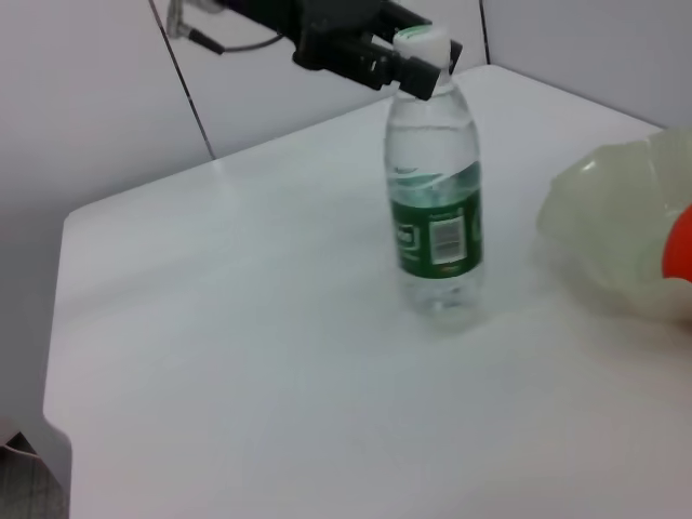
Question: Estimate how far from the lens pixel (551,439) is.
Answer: 36.5 cm

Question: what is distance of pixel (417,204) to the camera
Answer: 40.4 cm

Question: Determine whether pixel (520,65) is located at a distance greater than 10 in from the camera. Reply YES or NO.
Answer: YES

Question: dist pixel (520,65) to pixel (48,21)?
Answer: 56.3 cm

